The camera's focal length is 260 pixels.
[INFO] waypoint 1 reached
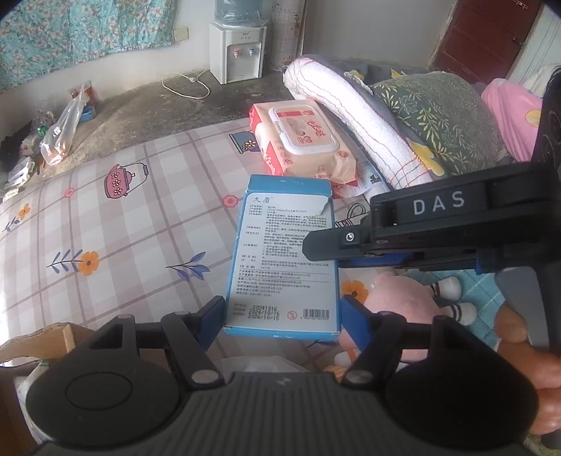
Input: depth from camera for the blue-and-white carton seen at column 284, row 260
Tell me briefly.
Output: Looks like 15.4 cm.
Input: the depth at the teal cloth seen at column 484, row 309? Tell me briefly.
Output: I'd estimate 23.3 cm.
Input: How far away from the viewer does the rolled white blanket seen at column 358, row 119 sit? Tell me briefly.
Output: It's about 34.0 cm away.
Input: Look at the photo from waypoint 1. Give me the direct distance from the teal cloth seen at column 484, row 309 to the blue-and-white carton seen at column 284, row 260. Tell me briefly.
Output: 25.8 cm or so.
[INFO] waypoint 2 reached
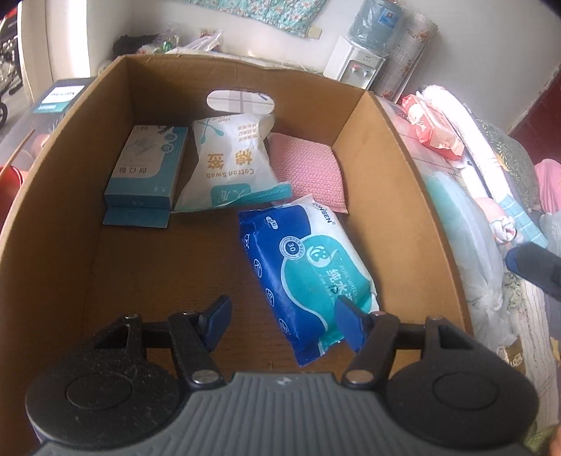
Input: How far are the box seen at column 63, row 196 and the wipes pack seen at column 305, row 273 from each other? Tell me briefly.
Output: Just about 19.3 cm.
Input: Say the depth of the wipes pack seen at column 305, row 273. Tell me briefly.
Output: About 20.0 cm from the camera.
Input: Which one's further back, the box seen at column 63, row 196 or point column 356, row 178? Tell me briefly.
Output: Point column 356, row 178 is farther.
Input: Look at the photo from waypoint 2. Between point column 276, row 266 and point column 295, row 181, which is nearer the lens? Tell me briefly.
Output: Point column 276, row 266 is closer to the camera.
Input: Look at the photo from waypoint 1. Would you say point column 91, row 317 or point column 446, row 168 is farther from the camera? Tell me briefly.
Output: That would be point column 446, row 168.
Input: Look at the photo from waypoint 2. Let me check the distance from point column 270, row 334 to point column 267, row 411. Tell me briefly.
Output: About 17.5 cm.
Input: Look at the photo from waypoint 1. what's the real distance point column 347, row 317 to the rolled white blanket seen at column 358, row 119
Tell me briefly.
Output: Best guess: 31.3 cm.
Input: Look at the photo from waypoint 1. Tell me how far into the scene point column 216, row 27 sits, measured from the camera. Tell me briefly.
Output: It's roughly 102.0 cm from the lens.
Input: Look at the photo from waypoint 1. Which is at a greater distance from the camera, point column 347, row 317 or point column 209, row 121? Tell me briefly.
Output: Point column 209, row 121 is deeper.
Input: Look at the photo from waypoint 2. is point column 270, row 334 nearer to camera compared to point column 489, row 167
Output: yes
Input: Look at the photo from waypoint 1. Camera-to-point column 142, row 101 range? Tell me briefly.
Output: Point column 142, row 101 sits about 116.2 cm away.
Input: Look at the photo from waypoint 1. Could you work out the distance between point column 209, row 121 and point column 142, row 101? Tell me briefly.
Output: About 50.0 cm, straight-line.
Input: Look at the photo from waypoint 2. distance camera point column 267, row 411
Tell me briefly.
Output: About 4.7 cm.
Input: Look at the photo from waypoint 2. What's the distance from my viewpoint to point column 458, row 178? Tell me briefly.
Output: It's roughly 46.5 cm from the lens.
